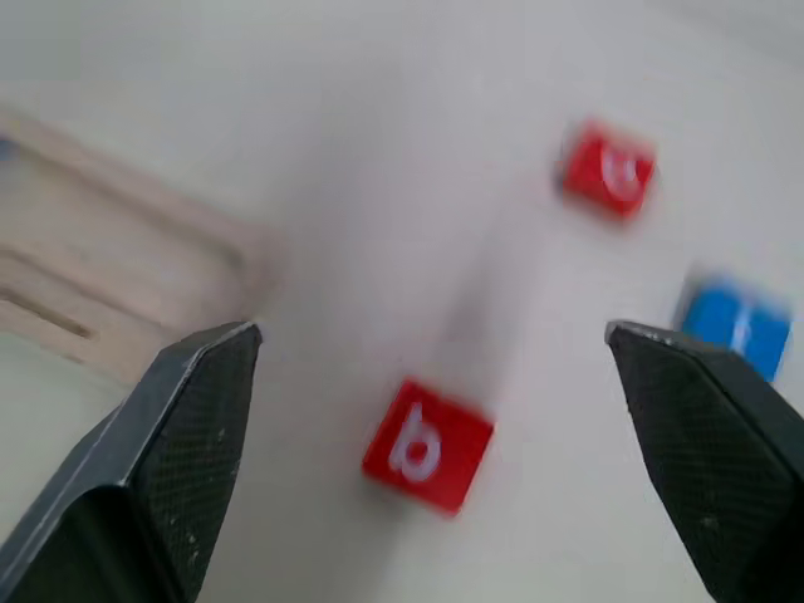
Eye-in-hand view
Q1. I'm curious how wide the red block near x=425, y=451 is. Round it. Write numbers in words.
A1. one inch

